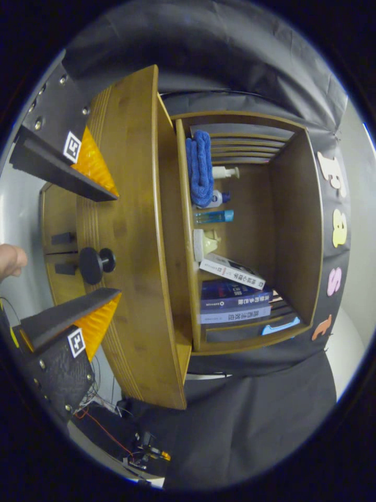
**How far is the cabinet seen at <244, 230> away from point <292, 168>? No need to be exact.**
13 inches.

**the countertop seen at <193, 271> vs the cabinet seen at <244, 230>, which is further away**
The cabinet.

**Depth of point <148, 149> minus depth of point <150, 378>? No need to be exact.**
-2 inches.

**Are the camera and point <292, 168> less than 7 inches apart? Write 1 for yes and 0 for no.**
0

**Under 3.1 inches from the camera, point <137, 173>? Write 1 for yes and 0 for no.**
0

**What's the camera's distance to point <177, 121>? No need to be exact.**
11 inches.

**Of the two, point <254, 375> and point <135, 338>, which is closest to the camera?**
Point <135, 338>.

